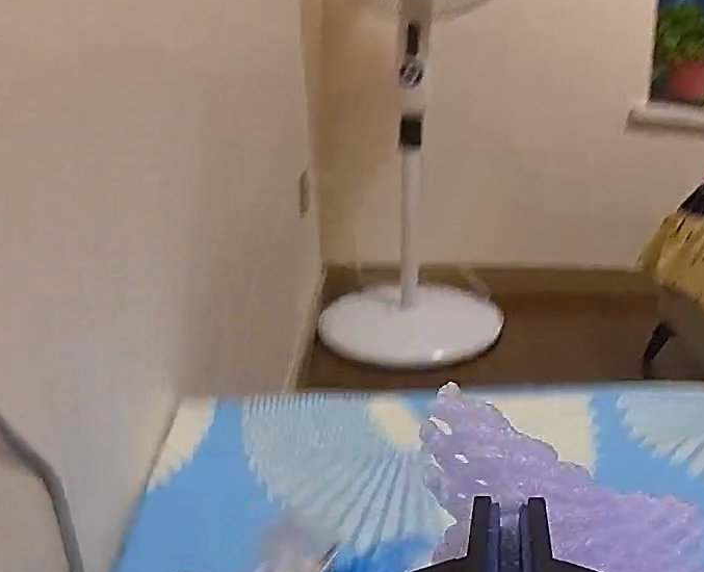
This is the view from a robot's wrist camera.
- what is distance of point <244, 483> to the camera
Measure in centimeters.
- Point <244, 483> sits about 42 cm away.
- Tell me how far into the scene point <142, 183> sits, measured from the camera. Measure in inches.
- 18 in from the camera.
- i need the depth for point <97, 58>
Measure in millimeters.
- Around 359 mm.
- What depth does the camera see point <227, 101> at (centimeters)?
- Depth: 68 cm.
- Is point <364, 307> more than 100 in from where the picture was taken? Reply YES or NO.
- NO
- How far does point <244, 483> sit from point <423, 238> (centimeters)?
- Approximately 119 cm.
